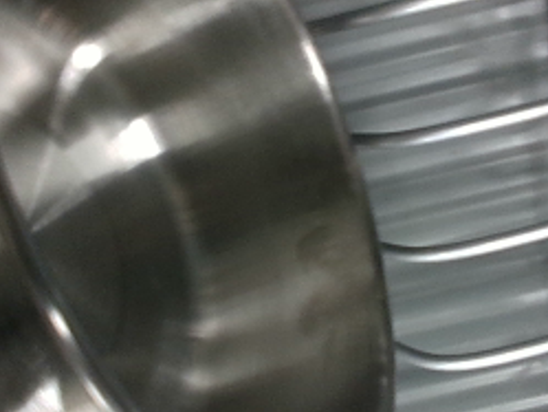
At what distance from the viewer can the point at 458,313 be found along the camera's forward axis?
22.8cm

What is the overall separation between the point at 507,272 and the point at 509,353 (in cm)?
5.5

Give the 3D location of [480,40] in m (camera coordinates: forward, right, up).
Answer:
(0.208, 0.064, 0.051)

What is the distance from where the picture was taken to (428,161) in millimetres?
216

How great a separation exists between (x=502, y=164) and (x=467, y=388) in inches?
3.15

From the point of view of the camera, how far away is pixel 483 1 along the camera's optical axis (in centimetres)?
20.5

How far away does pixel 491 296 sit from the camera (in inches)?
8.94

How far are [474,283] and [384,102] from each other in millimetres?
69

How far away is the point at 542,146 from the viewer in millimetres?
216

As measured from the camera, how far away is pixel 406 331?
229 millimetres

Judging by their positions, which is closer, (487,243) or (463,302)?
(487,243)

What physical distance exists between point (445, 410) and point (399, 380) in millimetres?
21

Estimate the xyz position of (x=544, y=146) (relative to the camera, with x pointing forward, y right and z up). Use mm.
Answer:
(216, 87, 19)

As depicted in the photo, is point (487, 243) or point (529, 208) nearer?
point (487, 243)

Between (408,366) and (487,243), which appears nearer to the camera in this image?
(487,243)

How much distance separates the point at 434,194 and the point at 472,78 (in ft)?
0.126

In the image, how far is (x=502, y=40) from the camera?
0.683 feet

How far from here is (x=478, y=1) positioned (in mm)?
205

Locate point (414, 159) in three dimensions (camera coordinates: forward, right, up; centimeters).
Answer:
(21.5, 4.5, 1.5)

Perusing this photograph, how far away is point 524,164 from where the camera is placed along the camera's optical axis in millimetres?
217
